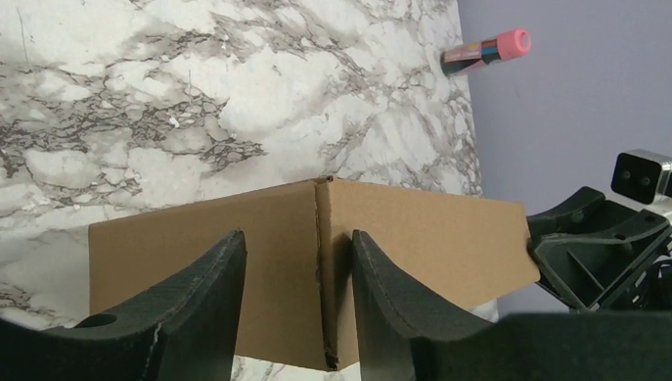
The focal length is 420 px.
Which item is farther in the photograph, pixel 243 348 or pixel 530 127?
pixel 530 127

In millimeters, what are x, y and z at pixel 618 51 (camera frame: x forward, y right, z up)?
(703, 459, 226)

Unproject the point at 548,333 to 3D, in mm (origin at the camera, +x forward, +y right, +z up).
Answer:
(35, 17, -11)

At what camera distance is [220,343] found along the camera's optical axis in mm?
105

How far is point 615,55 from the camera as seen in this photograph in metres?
0.706

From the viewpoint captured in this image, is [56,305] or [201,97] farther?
[201,97]

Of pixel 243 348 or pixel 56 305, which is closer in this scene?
pixel 243 348

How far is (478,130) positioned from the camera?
2.779 ft

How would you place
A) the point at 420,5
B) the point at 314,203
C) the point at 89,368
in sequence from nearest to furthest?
the point at 89,368 → the point at 314,203 → the point at 420,5

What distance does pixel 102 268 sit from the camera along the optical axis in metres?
0.236

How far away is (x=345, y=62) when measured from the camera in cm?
49.0

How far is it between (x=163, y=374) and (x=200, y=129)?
10.91 inches

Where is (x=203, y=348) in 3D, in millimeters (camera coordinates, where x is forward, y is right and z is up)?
(90, -28, -34)

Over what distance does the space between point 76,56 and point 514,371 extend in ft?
0.969

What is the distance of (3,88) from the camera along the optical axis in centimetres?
22.0

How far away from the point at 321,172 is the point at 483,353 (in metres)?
0.395

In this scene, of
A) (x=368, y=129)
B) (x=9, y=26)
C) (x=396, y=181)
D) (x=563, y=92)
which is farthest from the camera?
(x=563, y=92)

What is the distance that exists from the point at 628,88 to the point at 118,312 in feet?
2.715

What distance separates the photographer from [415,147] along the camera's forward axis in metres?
0.609

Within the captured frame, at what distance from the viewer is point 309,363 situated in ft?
0.467

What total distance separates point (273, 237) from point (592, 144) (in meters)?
0.742

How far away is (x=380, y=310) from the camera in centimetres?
8.2

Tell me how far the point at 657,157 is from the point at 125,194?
448 mm
